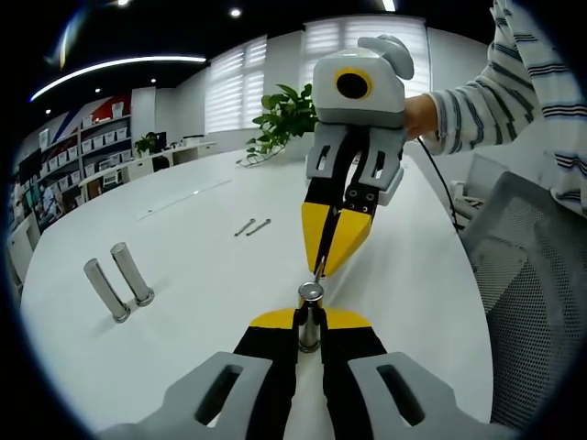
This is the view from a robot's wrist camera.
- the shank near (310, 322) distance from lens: 107 millimetres
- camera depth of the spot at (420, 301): 162 millimetres
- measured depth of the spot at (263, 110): 2650 millimetres
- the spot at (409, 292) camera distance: 173 millimetres
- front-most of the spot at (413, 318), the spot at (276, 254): The spot at (413, 318)
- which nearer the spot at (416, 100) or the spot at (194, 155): The spot at (416, 100)
